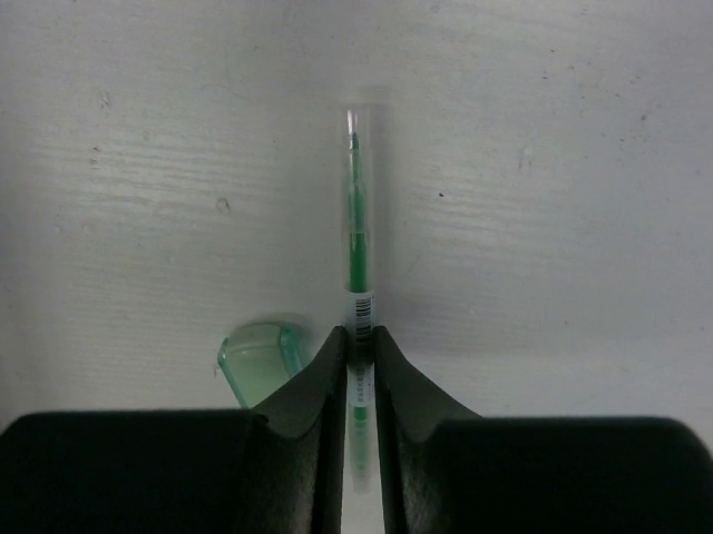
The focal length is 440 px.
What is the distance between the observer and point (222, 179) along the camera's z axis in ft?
0.42

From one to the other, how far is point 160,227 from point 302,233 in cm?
4.4

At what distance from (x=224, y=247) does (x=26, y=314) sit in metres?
0.08

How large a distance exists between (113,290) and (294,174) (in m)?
0.07

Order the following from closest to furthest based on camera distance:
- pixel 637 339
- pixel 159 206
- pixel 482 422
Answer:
pixel 482 422, pixel 159 206, pixel 637 339

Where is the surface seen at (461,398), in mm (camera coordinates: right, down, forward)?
(38, 49, 171)

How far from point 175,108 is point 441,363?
12.0 cm

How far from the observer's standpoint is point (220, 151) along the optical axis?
4.86 inches

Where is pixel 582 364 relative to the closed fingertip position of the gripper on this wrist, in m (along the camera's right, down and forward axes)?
(0.082, 0.016, 0.013)

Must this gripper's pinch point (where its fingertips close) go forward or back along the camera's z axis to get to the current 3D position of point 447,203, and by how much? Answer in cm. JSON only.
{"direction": "back", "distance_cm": 1.8}

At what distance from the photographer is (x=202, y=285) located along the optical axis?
5.69 inches

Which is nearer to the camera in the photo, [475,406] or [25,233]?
[25,233]

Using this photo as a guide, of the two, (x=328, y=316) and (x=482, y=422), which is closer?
(x=482, y=422)

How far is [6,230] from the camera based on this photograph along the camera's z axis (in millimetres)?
134

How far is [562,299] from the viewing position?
0.488 feet

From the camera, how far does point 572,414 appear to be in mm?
175

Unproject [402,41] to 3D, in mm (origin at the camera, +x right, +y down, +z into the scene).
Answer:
(9, -59, 110)

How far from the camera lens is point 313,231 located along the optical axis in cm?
13.6

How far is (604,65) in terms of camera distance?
11.3 cm

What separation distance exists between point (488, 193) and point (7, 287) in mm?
159

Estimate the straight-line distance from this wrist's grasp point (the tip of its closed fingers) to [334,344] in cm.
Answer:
2.6

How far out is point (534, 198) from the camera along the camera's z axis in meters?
0.13

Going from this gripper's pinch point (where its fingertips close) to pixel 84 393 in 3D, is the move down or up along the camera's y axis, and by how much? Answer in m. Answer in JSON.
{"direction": "down", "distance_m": 0.028}

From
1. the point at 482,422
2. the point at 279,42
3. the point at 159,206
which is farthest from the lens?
the point at 159,206

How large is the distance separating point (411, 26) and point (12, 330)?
16.5 cm

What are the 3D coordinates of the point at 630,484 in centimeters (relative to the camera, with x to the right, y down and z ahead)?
(1.9, 1.5, 3.1)
